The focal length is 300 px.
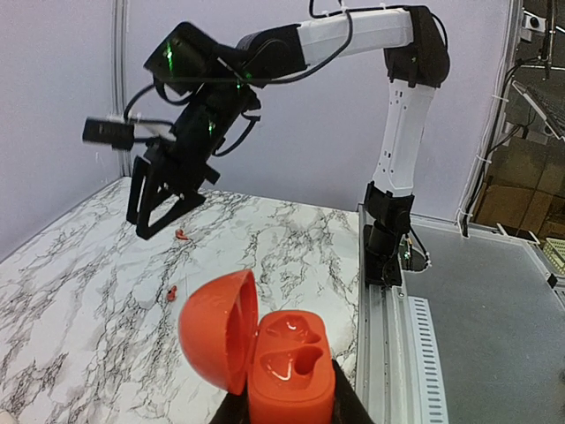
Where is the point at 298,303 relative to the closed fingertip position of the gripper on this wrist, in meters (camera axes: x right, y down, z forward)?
(0.016, 0.080, 0.358)

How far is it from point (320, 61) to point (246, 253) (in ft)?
1.19

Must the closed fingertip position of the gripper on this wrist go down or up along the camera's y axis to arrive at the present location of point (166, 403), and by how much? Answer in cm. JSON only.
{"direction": "down", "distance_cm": 16.3}

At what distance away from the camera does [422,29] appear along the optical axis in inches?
12.67

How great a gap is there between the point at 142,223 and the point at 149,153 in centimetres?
7.3

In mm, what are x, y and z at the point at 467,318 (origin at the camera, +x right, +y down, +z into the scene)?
(313, 176, 436)

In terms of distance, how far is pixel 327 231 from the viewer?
0.64 m

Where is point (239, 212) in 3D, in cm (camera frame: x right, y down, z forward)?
(-11.2, -1.2, 68.7)

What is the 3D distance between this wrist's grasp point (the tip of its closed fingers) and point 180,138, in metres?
0.27

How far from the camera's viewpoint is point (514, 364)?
0.34 m

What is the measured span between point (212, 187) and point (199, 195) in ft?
1.82

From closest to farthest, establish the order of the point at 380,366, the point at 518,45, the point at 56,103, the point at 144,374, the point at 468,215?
1. the point at 144,374
2. the point at 380,366
3. the point at 518,45
4. the point at 56,103
5. the point at 468,215

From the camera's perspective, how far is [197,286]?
46.2 centimetres

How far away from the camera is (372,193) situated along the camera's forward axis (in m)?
0.52

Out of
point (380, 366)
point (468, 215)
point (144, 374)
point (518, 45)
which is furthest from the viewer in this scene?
point (468, 215)

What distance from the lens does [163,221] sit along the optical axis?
0.962 ft

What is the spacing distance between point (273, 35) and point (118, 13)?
2.287ft

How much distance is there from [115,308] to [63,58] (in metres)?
0.61

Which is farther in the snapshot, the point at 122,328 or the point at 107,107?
the point at 107,107

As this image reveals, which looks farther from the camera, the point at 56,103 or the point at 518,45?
the point at 56,103

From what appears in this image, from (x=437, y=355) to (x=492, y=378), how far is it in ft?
0.33

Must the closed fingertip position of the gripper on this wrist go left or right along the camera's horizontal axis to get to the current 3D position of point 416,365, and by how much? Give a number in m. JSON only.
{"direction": "right", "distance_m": 0.178}

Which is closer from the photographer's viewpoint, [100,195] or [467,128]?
[467,128]

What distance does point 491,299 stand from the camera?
47.8 centimetres

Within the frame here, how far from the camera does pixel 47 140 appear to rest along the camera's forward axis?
53.8 centimetres

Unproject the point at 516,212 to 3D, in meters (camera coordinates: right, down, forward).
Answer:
(2.168, -0.050, 2.265)

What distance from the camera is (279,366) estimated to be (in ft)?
0.24
